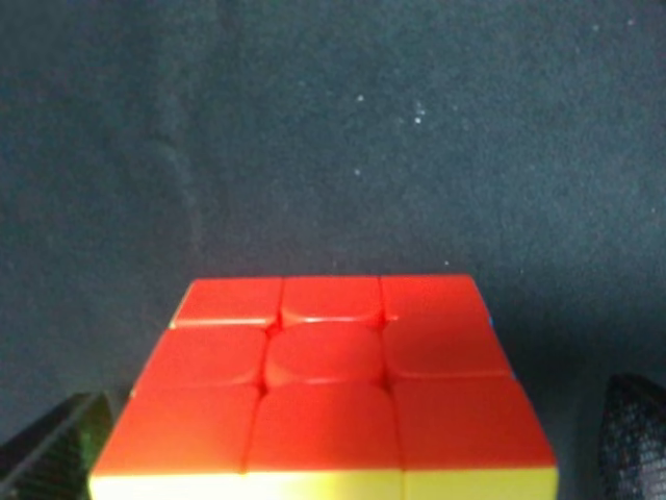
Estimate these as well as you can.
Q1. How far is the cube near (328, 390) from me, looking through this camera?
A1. roughly 91 millimetres

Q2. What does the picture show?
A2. A close-up of a puzzle cube with a red top face and a yellow side on a dark surface, with parts of dark gripper fingers at the lower corners.

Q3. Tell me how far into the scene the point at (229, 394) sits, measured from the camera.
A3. roughly 91 millimetres

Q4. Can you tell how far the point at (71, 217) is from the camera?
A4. roughly 120 millimetres

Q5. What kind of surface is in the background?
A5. A dark, plain surface with small specks

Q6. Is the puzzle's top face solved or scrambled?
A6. The top face is solved, with all its tiles the same color.

